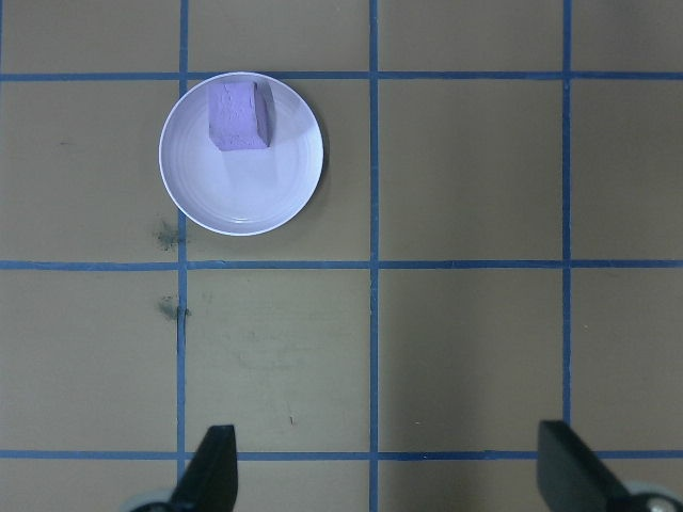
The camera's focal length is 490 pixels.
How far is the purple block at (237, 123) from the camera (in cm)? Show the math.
Actual size ≈ 7.4 cm
Edges: (236, 82), (239, 148)
Size in the image = √((239 - 236)² + (148 - 82)²) = 66 px
Distance from the camera = focal length · actual size / size in the image = 490 · 7.4 / 66 = 54.9 cm
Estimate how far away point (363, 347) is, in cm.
61.8
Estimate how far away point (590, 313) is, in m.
0.617
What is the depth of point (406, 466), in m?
0.614
